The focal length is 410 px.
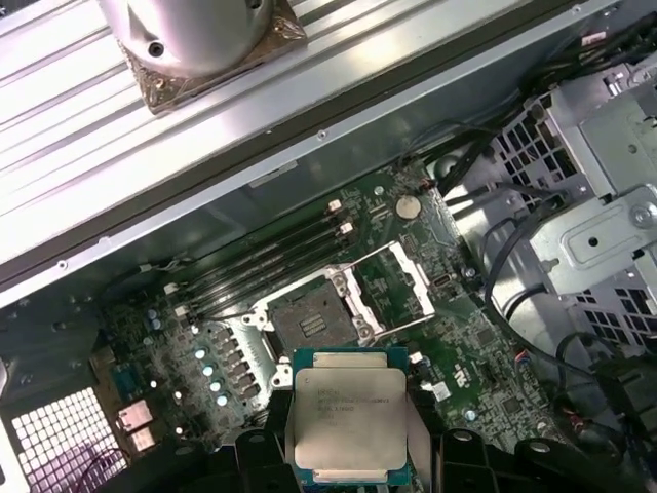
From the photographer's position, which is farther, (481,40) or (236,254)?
(236,254)

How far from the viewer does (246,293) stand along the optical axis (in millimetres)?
336

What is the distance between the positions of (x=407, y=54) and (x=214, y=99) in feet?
0.594

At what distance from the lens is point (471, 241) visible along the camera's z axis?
1.148 feet

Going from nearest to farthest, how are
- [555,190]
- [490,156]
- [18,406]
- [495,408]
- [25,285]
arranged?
[25,285] → [18,406] → [555,190] → [495,408] → [490,156]

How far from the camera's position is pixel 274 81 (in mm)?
374

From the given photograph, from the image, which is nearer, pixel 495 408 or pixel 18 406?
pixel 18 406

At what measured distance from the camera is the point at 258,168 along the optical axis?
194 mm

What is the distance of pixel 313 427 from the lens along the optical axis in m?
0.154

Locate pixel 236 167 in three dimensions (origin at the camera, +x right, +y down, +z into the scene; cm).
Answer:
(-4.2, -3.9, 19.3)

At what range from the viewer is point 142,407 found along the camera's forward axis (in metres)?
0.304

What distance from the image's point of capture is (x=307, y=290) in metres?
0.334

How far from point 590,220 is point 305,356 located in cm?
20.9

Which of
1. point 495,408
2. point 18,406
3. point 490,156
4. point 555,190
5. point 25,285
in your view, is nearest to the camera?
point 25,285

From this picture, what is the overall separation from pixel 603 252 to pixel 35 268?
31.8 centimetres

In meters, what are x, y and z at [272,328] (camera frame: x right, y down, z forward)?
(-0.044, 0.063, 0.332)

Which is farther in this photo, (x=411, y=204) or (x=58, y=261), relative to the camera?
(x=411, y=204)

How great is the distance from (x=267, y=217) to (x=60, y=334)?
0.526 feet

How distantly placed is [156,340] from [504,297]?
294 millimetres

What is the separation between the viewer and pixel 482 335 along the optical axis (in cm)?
33.1

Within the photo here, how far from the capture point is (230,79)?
1.227 feet

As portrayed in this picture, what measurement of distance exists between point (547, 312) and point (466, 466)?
29.1 cm

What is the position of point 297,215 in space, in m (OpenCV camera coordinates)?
(-0.024, -0.030, 0.339)
